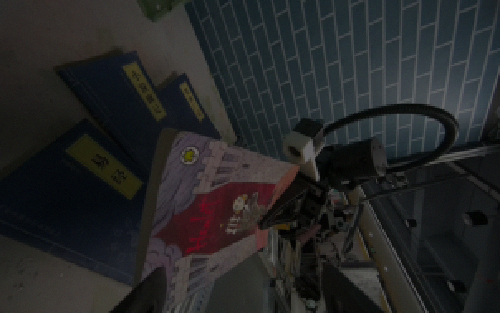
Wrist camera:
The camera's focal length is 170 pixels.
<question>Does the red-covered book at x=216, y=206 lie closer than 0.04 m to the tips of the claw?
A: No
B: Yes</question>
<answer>A</answer>
